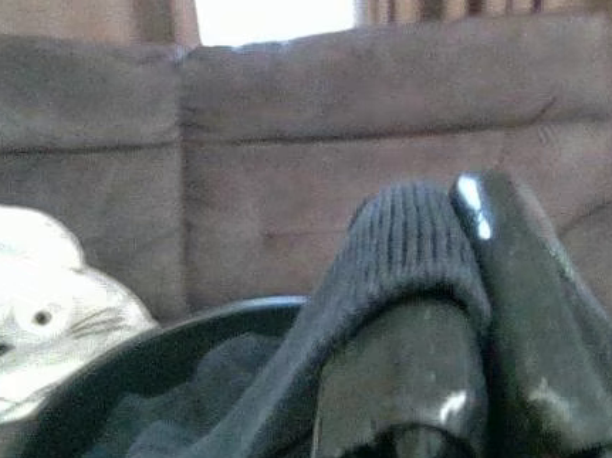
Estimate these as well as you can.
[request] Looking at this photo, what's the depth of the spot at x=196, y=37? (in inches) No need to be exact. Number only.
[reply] 48
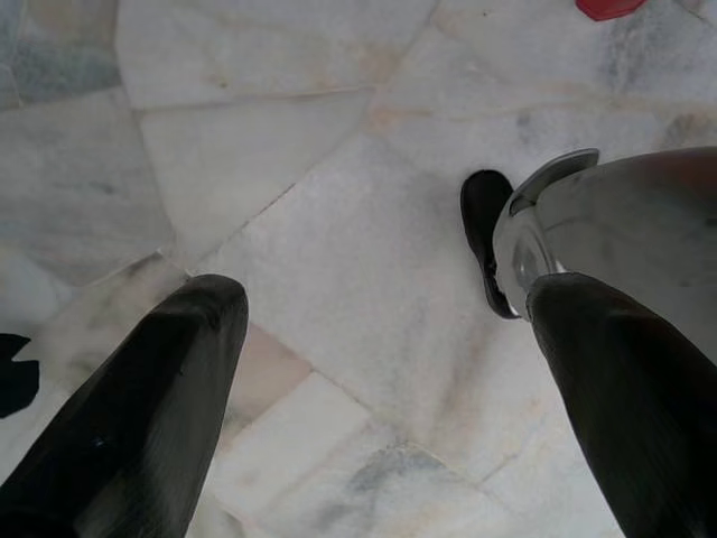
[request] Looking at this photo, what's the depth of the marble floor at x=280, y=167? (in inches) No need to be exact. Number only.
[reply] 24
